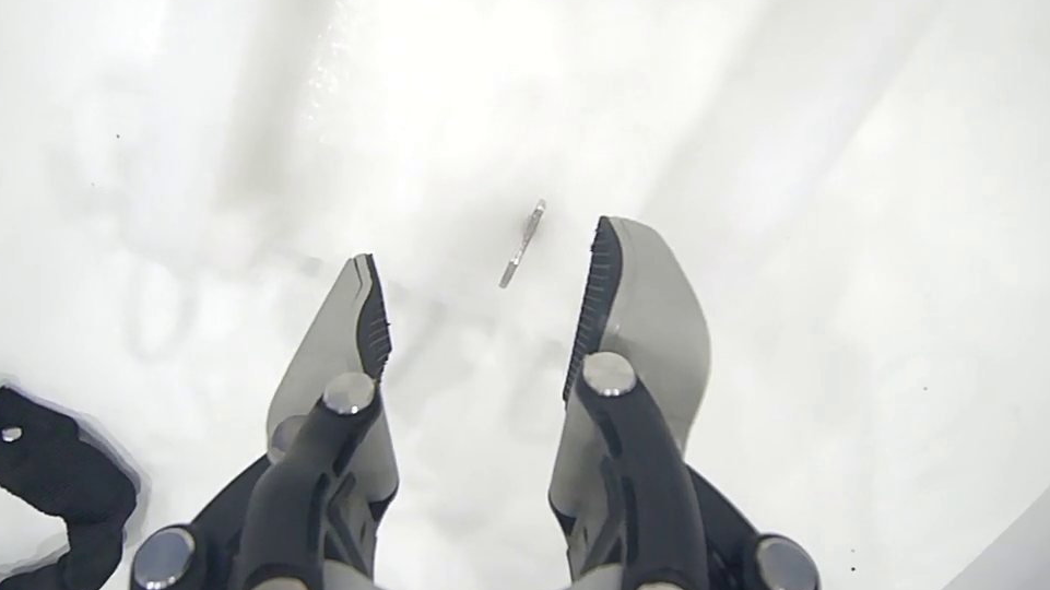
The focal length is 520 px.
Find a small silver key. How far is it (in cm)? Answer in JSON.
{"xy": [526, 239], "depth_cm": 17.8}
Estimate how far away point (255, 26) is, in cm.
15.8
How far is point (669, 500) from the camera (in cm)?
6.9
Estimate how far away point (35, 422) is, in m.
0.21
